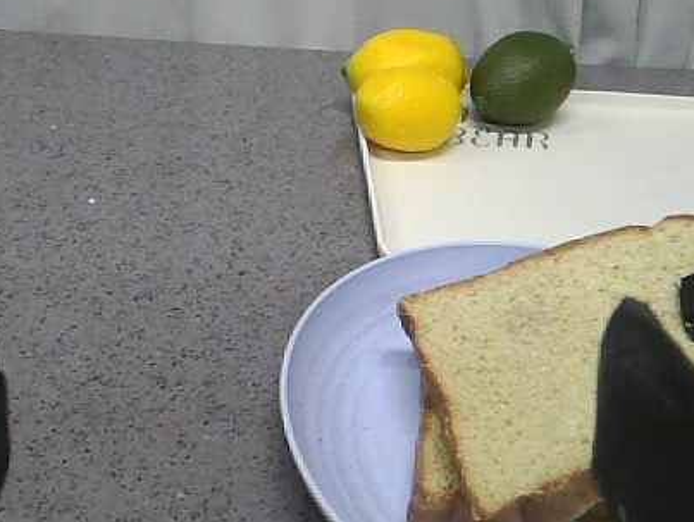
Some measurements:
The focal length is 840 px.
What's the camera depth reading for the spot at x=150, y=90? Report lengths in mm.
628
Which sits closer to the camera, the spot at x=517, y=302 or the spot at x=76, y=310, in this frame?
spot at x=517, y=302
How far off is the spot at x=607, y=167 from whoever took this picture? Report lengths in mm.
587
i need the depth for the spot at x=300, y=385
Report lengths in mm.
346
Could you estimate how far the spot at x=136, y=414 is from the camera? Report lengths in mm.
352
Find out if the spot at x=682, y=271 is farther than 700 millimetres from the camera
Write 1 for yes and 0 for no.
0
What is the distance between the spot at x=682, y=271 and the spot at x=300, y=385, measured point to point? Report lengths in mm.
156
